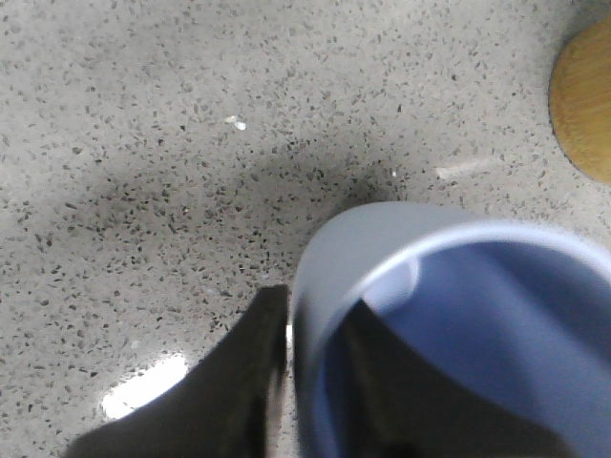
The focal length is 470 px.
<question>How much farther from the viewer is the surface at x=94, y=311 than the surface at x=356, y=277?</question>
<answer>7.9 centimeters</answer>
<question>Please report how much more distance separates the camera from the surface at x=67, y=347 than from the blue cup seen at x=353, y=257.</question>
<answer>6.0 centimeters</answer>
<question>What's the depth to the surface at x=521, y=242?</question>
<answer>13.7 centimeters</answer>
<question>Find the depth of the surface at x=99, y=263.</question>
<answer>18.4 centimeters</answer>
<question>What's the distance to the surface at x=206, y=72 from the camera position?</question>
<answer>19.2 centimeters</answer>
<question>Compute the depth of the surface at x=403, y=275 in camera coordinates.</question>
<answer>19.5 centimeters</answer>
